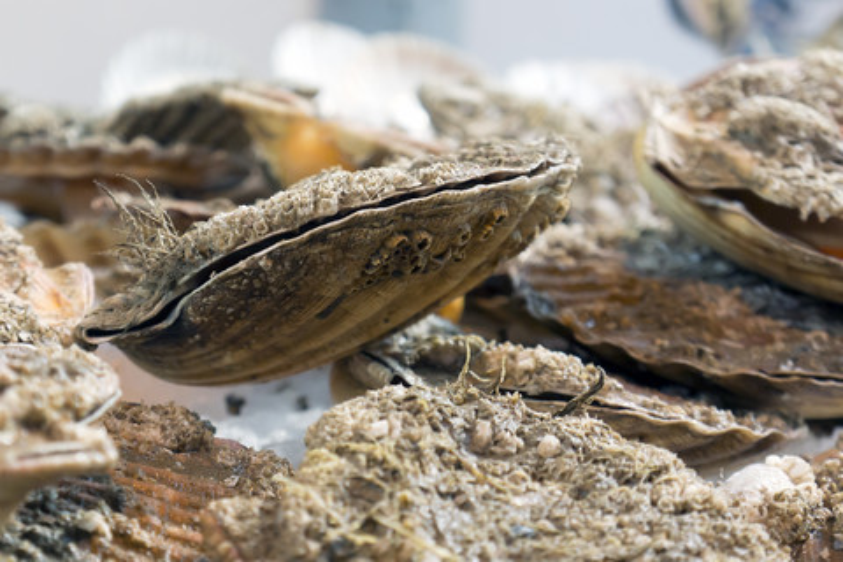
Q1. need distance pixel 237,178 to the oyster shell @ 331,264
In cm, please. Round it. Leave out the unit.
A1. 15

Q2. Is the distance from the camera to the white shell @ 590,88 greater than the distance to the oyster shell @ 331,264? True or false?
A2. True.

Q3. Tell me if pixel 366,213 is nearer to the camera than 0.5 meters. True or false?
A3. True.

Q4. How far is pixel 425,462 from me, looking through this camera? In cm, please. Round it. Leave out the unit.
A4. 25

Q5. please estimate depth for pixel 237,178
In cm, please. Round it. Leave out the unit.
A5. 40

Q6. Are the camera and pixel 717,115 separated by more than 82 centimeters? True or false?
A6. False.

